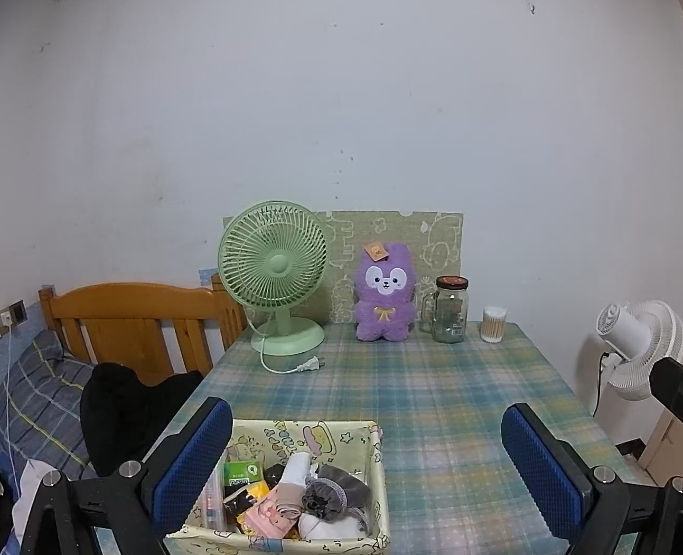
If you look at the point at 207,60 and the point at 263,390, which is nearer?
the point at 263,390

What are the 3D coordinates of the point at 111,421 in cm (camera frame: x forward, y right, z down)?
(63.5, -61.6, 35.6)

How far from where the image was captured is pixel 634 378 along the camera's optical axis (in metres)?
0.55

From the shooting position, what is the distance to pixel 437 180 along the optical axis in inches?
28.43

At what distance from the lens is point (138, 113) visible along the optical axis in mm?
724

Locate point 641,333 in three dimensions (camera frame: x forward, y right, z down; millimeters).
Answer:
(561, 766, 123)

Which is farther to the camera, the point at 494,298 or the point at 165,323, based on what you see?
the point at 165,323

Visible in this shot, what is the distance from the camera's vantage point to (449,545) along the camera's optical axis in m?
0.24

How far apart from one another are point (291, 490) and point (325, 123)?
723 millimetres

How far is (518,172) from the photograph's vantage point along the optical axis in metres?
0.69

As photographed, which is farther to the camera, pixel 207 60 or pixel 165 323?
pixel 165 323

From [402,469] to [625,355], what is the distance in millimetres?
711

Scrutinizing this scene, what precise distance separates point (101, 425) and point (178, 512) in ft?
2.86

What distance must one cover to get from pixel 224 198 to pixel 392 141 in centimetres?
43.3

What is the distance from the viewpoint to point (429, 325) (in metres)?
0.79

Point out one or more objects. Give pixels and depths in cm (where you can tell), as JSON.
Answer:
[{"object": "green packet", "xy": [244, 473], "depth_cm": 28.8}, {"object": "green fan", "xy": [273, 276], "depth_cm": 59.0}, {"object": "glass jar", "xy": [450, 311]}, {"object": "table", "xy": [446, 414], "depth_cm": 46.2}]

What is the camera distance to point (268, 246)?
1.924 feet

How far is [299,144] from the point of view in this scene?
0.73 meters
